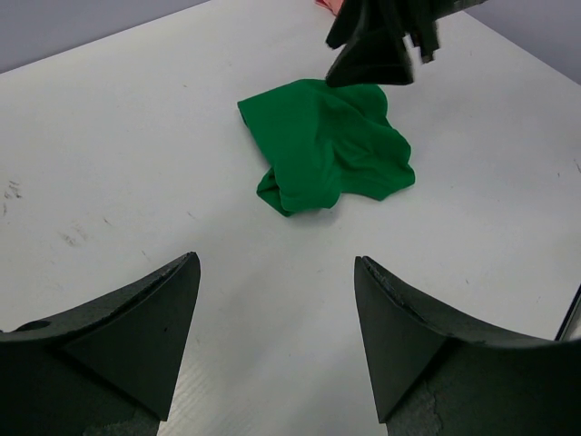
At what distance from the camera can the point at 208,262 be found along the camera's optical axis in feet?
1.22

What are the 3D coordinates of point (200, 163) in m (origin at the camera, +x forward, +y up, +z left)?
(0.430, 0.069, 0.108)

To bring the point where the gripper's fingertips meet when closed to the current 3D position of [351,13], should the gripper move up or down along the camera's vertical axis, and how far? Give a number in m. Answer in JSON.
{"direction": "up", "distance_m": 0.203}

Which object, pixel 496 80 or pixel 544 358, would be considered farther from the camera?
pixel 496 80

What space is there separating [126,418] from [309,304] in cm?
29.0

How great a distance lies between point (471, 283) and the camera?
415 millimetres

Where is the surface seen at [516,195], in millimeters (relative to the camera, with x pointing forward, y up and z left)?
(499, 35, -323)

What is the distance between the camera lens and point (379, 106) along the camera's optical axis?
0.47 meters

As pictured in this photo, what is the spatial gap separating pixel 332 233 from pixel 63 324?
354 mm

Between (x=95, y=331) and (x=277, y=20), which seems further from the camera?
(x=277, y=20)

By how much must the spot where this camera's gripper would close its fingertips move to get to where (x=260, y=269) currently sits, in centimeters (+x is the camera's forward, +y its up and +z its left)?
(22.8, -3.4, 2.5)

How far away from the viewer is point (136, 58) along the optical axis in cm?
49.6

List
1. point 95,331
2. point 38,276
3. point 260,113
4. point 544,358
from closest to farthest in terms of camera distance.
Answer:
point 544,358 < point 95,331 < point 38,276 < point 260,113

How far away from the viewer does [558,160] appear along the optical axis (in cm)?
55.3

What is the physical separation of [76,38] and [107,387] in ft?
1.84

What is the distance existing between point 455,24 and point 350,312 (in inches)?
25.41

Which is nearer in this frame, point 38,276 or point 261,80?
point 38,276

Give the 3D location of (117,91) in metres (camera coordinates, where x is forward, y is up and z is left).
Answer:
(0.462, 0.169, 0.225)

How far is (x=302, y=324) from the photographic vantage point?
1.169ft

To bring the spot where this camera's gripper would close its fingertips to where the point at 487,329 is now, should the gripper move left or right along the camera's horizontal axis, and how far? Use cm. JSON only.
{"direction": "right", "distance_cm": 4.8}

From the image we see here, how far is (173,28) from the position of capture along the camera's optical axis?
0.54 meters

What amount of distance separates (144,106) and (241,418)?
0.38 m

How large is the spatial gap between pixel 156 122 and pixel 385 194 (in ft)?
0.99

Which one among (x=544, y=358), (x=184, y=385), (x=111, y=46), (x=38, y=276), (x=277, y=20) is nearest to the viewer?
(x=544, y=358)

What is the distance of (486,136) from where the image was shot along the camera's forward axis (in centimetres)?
55.0

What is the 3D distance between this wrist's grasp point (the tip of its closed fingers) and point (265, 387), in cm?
22.0

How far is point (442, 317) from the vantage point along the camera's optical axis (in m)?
0.08
